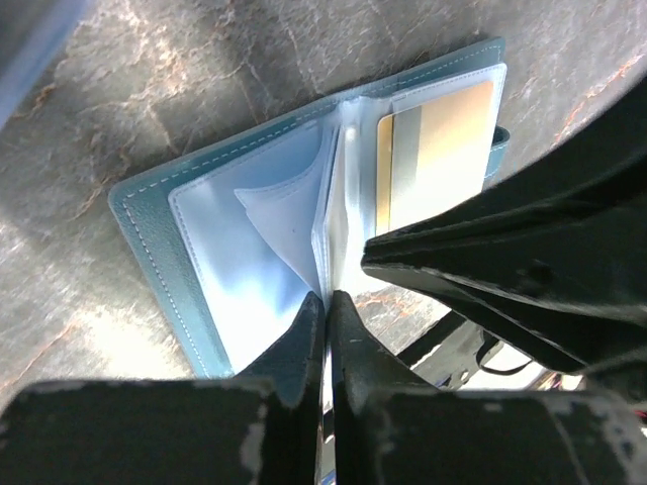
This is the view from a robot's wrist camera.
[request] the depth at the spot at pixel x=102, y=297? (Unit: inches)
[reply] approximately 5.3 in
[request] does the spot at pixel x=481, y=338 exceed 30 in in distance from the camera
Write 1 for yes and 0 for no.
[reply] 0
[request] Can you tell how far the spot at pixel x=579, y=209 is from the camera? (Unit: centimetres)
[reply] approximately 9.4 cm
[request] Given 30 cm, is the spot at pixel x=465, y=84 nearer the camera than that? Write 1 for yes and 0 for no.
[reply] 1
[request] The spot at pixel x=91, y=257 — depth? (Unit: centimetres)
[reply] approximately 12.6 cm
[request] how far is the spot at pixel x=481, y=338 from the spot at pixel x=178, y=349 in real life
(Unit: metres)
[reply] approximately 0.288 m
